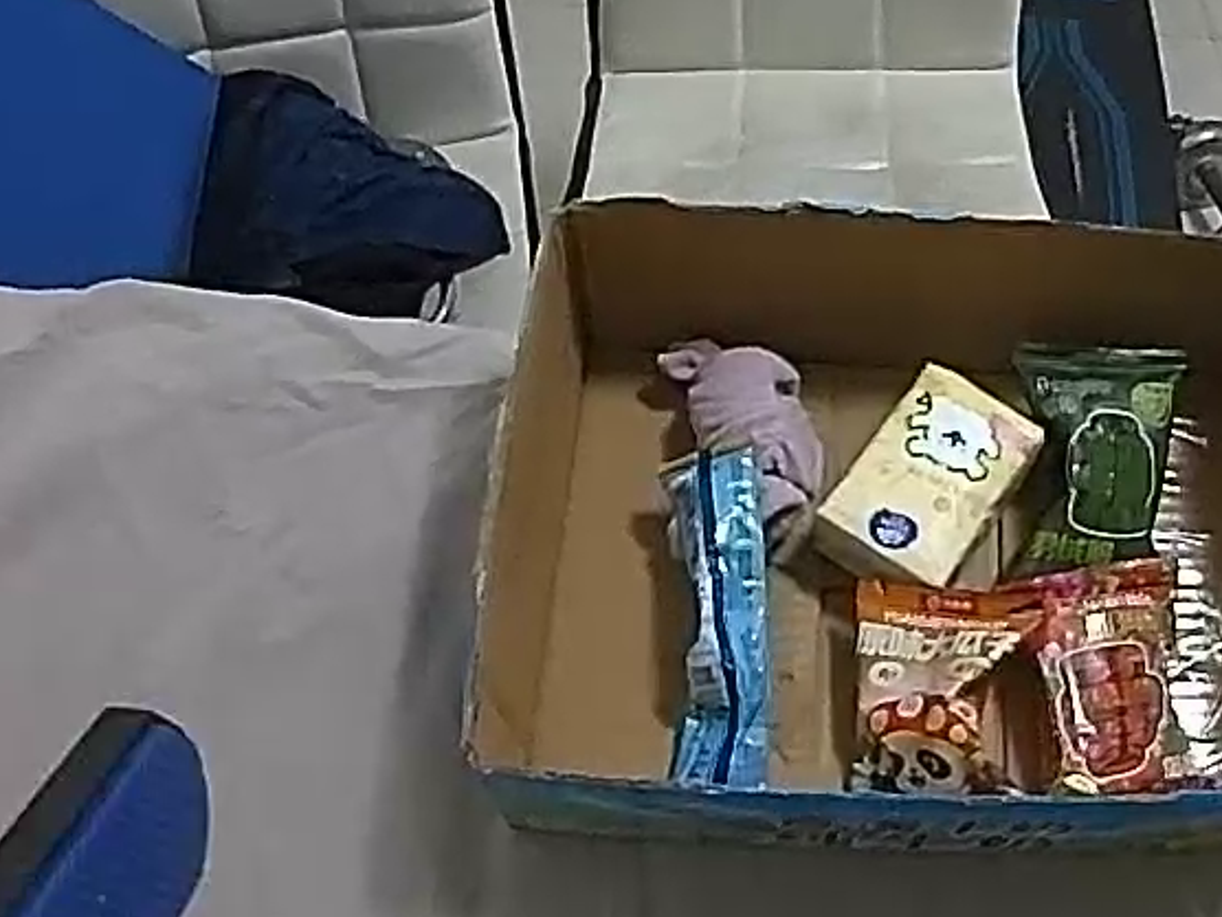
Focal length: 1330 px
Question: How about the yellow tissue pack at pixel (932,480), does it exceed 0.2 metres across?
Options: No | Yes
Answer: No

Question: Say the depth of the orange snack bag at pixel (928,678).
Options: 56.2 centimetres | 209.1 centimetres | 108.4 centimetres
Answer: 56.2 centimetres

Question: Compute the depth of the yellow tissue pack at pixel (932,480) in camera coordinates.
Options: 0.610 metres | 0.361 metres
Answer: 0.610 metres

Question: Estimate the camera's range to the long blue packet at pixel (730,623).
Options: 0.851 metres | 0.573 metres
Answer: 0.573 metres

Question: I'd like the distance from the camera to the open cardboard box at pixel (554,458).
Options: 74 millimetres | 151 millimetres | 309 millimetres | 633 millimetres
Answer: 633 millimetres

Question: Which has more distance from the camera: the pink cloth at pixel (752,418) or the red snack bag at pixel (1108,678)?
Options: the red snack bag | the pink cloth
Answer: the pink cloth

